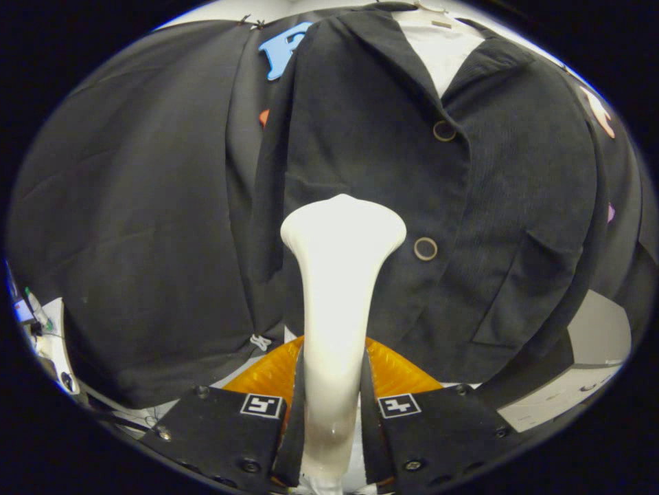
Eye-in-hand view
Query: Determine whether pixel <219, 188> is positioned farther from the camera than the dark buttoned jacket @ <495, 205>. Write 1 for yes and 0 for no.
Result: 1
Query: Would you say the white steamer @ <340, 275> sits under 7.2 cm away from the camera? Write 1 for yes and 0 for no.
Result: 0
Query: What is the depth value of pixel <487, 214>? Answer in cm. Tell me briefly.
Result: Looking through the camera, pixel <487, 214> is about 14.9 cm away.
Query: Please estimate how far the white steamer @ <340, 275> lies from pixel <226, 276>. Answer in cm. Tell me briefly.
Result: The segment joining the white steamer @ <340, 275> and pixel <226, 276> has a length of 84.3 cm.
